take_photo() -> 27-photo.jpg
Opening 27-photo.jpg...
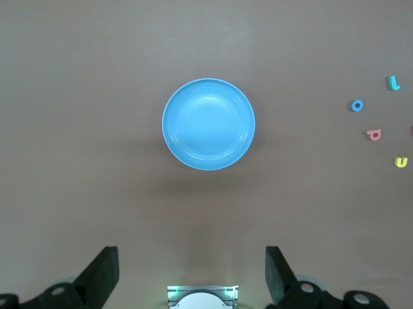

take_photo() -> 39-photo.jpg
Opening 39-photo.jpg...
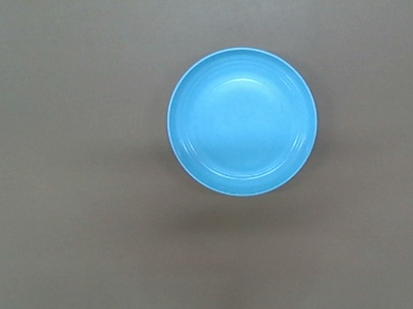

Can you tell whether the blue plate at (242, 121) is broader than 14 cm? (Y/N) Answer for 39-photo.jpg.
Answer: Y
